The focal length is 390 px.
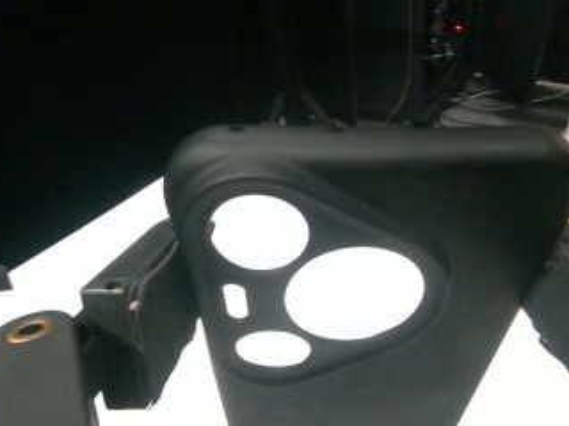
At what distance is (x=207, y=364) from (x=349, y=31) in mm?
1343

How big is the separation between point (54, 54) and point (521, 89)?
1587mm

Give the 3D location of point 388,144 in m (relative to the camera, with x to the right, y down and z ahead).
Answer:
(0.018, -0.012, 0.066)

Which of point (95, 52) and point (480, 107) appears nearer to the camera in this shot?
point (95, 52)

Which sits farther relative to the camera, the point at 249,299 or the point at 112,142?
the point at 112,142

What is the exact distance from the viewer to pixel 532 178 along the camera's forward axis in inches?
2.53

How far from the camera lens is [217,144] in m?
0.070

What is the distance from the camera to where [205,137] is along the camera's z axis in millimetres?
72

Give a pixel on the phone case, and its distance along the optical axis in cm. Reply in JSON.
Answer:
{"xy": [372, 284], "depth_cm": 7.8}

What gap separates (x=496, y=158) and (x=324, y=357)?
58mm

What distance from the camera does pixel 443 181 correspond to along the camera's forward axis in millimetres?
66

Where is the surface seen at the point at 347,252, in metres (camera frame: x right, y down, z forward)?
(0.012, 0.008, 0.075)

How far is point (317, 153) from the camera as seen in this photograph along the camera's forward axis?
67mm

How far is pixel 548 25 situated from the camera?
1.247 m

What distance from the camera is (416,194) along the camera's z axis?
6.7 centimetres

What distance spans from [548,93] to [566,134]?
0.426m

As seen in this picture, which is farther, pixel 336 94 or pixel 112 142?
pixel 336 94

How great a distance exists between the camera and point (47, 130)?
3.142 feet
